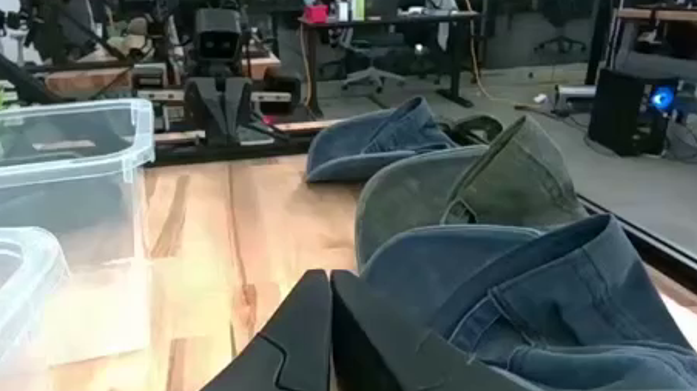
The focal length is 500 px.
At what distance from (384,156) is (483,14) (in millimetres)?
5022

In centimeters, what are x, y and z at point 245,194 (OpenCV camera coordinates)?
(-13.0, -0.1, 62.0)

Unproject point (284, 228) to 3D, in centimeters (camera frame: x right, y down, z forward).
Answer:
(-6.9, 3.6, 53.2)

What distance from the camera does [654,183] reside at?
3112 mm

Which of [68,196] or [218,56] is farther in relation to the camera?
[218,56]

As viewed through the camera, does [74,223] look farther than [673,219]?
No

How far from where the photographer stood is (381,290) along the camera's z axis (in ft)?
1.280

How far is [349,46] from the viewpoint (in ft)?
16.522

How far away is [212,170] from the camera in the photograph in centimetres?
70.9

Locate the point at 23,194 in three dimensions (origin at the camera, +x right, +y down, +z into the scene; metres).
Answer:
(-0.183, -0.001, 0.262)

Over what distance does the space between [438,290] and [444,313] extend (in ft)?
0.059

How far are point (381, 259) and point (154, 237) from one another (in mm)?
255

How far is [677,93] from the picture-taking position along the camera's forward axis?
3.540 metres

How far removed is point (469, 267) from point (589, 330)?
0.274ft

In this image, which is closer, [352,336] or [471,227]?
[352,336]

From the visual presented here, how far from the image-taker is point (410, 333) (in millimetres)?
75

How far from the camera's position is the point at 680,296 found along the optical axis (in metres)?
0.422

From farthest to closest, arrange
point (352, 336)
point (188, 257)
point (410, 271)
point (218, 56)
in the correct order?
point (218, 56) > point (188, 257) > point (410, 271) > point (352, 336)

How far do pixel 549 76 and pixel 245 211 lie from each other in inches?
212.90

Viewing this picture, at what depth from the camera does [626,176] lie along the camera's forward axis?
127.08 inches

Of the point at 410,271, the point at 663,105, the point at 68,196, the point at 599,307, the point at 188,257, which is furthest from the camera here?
the point at 663,105

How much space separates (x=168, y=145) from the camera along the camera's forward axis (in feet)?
2.481

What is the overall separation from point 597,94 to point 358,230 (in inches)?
152.67
